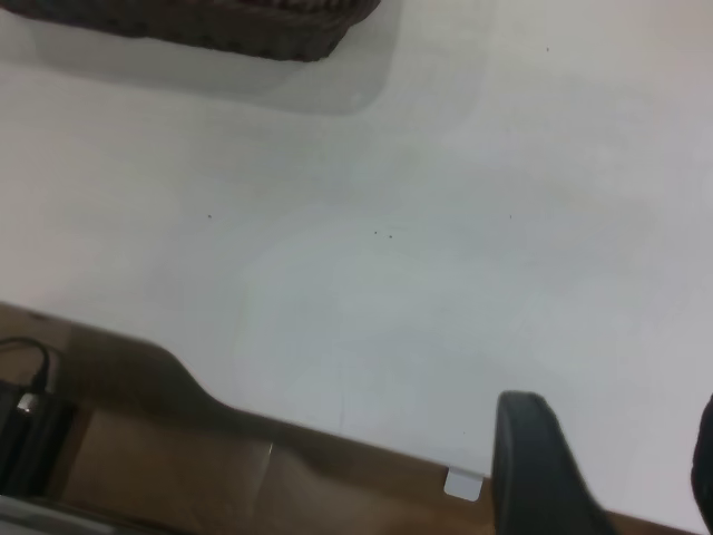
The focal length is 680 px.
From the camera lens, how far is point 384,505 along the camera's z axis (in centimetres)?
118.8

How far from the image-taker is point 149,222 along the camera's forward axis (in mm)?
428

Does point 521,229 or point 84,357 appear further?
point 84,357

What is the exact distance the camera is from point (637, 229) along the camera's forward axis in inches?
16.68

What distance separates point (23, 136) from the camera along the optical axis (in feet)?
1.458

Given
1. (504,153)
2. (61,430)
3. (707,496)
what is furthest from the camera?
(61,430)

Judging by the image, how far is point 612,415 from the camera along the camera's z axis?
1.290ft

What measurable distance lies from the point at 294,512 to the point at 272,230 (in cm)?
90.4

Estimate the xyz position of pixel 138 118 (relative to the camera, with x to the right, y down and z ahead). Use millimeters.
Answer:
(-139, -101, 447)

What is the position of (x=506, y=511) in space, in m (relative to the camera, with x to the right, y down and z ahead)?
(0.020, 0.031, 0.090)

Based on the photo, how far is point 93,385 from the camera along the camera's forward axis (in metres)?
1.272

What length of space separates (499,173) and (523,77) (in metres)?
0.071

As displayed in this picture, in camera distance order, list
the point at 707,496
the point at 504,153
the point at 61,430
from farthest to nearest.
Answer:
the point at 61,430 → the point at 504,153 → the point at 707,496

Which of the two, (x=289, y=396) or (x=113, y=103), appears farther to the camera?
(x=113, y=103)

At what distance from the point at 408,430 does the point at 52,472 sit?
105.9 centimetres

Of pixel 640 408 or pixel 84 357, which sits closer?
pixel 640 408

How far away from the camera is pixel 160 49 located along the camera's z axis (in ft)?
1.510

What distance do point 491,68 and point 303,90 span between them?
0.126 metres

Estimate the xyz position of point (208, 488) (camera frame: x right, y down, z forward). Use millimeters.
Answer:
(-254, 387, 1224)

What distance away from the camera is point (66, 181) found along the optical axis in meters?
0.436

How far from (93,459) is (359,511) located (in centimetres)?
49.2

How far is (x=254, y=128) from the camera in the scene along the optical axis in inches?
17.49

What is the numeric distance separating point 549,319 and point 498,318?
0.031m
